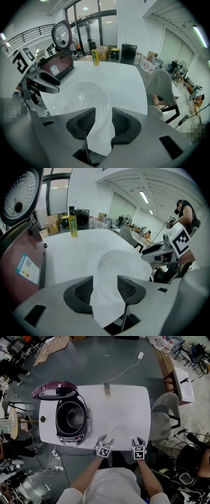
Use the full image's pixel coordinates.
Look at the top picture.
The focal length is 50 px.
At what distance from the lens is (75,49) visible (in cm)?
284.3

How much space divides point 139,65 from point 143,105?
8.344 ft

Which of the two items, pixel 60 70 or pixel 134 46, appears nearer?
pixel 60 70

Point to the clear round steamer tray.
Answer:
(82,95)

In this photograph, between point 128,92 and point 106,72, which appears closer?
point 128,92

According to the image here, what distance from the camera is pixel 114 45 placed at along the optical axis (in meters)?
2.403

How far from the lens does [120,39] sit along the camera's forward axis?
1.885 m

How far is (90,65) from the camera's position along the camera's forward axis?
45.1 centimetres

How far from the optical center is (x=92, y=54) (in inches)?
15.21

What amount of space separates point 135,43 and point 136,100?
9.364 ft

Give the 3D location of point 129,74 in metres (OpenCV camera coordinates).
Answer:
(0.181, -0.062, 0.325)

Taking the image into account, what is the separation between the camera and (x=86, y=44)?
2725mm

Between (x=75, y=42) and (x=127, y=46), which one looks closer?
(x=127, y=46)

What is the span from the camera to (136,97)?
0.201m

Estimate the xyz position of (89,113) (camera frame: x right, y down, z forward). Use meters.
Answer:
(-0.027, 0.056, 0.080)

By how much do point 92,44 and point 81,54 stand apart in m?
3.759

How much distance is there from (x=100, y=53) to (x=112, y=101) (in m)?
2.571

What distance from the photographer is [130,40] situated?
5.778ft
